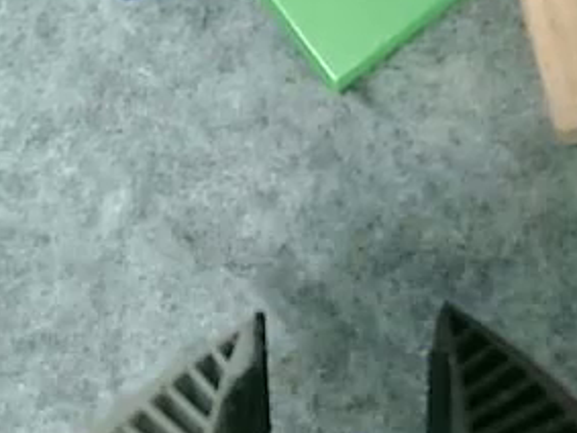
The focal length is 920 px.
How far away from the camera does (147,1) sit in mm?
167

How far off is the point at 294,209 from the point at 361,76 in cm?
2.4

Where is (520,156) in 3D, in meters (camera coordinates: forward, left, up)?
(0.141, -0.036, 0.009)

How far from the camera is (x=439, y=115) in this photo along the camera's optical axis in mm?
146

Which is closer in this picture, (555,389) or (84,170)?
(555,389)

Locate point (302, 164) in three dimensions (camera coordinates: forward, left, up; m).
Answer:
(0.152, -0.002, 0.009)

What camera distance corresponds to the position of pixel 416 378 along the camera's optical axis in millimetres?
141

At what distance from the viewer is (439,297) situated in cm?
14.2

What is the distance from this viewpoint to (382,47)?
0.470 feet

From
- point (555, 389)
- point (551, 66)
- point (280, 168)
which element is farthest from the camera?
point (280, 168)

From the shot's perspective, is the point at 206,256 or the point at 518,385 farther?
the point at 206,256

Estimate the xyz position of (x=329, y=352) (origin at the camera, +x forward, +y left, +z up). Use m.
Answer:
(0.146, -0.006, -0.022)

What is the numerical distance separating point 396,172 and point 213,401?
0.176ft

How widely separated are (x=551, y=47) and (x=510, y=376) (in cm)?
5.1

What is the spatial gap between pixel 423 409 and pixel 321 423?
1.7cm

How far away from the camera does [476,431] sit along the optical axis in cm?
10.4

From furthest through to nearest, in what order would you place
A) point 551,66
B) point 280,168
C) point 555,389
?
1. point 280,168
2. point 551,66
3. point 555,389

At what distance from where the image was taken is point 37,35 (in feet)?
0.568

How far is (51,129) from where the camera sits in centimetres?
16.9

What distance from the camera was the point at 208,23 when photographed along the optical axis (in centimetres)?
16.2

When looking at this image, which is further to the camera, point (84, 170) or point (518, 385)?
point (84, 170)
